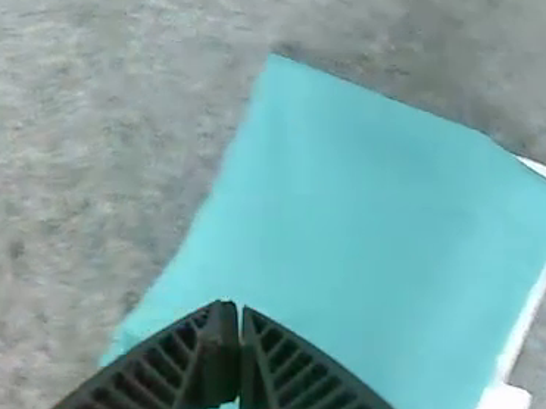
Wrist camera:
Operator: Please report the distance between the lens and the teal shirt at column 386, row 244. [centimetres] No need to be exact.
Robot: roughly 26 cm
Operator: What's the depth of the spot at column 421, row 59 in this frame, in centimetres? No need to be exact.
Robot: roughly 31 cm
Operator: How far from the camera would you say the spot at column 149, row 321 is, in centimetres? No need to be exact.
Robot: roughly 25 cm
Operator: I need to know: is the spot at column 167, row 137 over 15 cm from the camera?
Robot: yep
